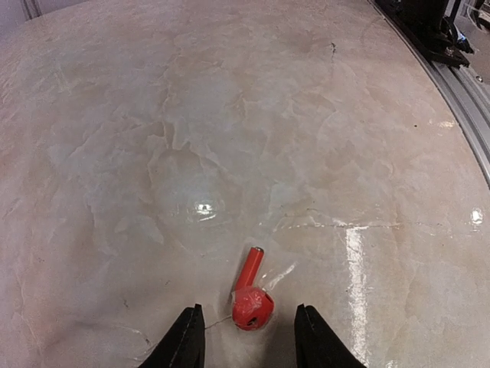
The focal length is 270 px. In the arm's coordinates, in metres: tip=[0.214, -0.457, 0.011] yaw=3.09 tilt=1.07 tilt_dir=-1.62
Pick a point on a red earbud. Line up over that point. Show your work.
Red earbud: pixel (251, 295)
Where the gripper would land: (249, 318)
Offset right in the image ≈ 0.001 m
Offset up in the image ≈ 0.008 m
Image right, in the arm's axes = (cos(yaw), sin(yaw)) = (cos(3.09), sin(3.09)) = (-0.999, 0.052)
Image up, in the arm's axes = (-sin(yaw), cos(yaw)) = (-0.052, -0.999)
Move = offset right × image right + offset up × image up = 0.001 × (-0.999, 0.052) + 0.008 × (-0.052, -0.999) = (-0.001, -0.008) m
New position = tip + move = (0.214, -0.457) + (-0.001, -0.008) = (0.213, -0.465) m
Distance to move = √((-0.001)² + (-0.008)²) = 0.008 m
Already lined up (within 0.02 m)? 0.008 < 0.02, so yes
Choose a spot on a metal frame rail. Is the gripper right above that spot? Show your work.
Metal frame rail: pixel (467, 84)
Where the gripper would land: (249, 318)
Offset right in the image ≈ 0.233 m
Offset up in the image ≈ 0.184 m
Image right, in the arm's axes = (cos(yaw), sin(yaw)) = (cos(3.09), sin(3.09)) = (-0.999, 0.052)
Image up, in the arm's axes = (-sin(yaw), cos(yaw)) = (-0.052, -0.999)
Move = offset right × image right + offset up × image up = 0.233 × (-0.999, 0.052) + 0.184 × (-0.052, -0.999) = (-0.242, -0.172) m
New position = tip + move = (0.214, -0.457) + (-0.242, -0.172) = (-0.028, -0.629) m
Distance to move = √((-0.242)² + (-0.172)²) = 0.297 m
Lined up (within 0.02 m)? 0.297 ≥ 0.02, so no
